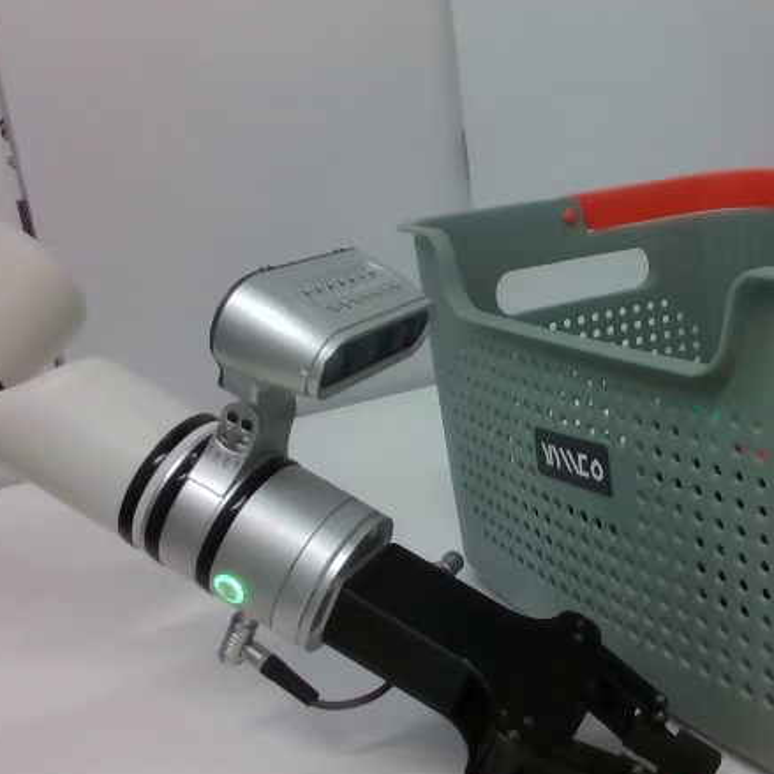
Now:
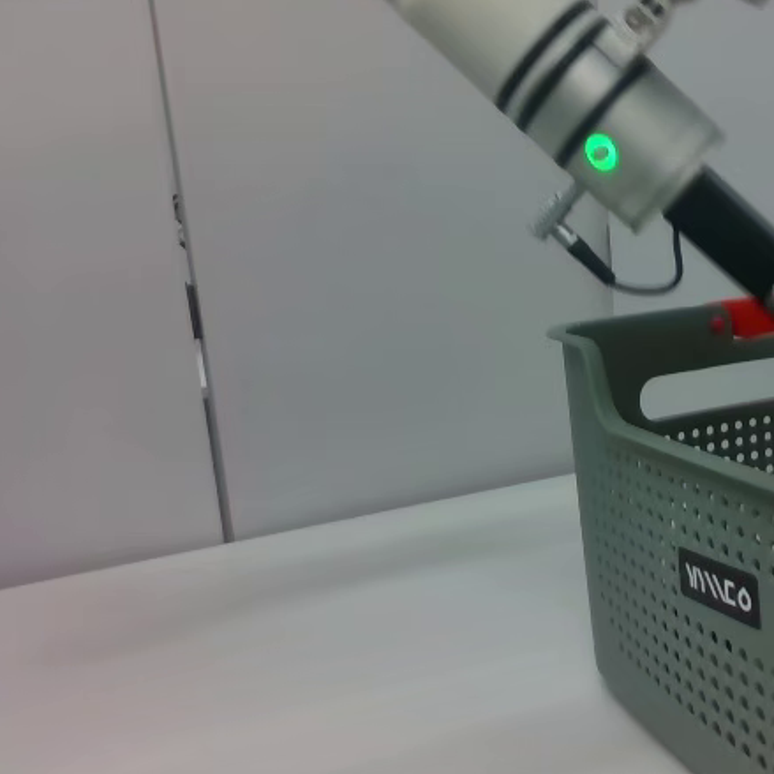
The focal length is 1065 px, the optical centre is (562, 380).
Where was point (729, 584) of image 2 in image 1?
[582, 457]
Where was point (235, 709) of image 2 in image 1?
[95, 624]
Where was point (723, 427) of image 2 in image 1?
[580, 320]
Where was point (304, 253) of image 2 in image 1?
[142, 162]
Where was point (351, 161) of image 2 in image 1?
[187, 63]
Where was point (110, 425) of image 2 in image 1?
out of view
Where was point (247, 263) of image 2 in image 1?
[81, 174]
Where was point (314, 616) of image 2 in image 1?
hidden
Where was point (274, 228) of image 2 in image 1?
[107, 136]
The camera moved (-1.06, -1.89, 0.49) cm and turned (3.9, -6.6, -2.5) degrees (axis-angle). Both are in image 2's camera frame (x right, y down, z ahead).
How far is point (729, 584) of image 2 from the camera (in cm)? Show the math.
In image 1: (582, 457)
Lens distortion: small
Without the rotation = (582, 457) rotated by (-3.9, 6.6, 2.5) degrees = (701, 535)
Disparity in y = 535 − 584 = -49 px
Pixels from centre = 535 − 380 = 155 px
Depth = (focal length × move down − pixels from centre × move ahead) ÷ disparity = (1065 × (-1.89) − 155 × 0.49) ÷ (-49) = (-2012.85 − 75.95) ÷ (-49) = -2088.8 ÷ (-49) = 42.6 cm
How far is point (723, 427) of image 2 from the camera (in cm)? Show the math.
In image 1: (580, 320)
Lens distortion: small
Without the rotation = (580, 320) rotated by (-3.9, 6.6, 2.5) degrees = (704, 396)
Disparity in y = 396 − 427 = -31 px
Pixels from centre = 396 − 380 = 16 px
Depth = (focal length × move down − pixels from centre × move ahead) ÷ disparity = (1065 × (-1.89) − 16 × 0.49) ÷ (-31) = (-2012.85 − 7.84) ÷ (-31) = -2020.69 ÷ (-31) = 65.2 cm
